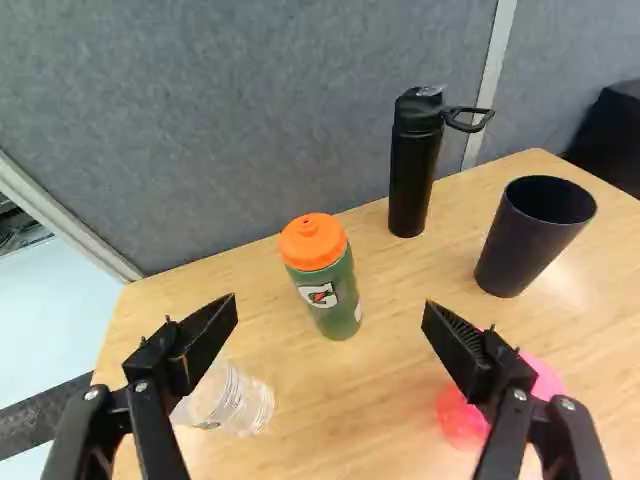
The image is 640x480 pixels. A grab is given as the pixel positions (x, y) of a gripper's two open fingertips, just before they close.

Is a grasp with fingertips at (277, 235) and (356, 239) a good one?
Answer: Yes

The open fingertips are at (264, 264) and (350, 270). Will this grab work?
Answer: No

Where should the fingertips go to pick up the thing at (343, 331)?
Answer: [[271, 258], [354, 232]]

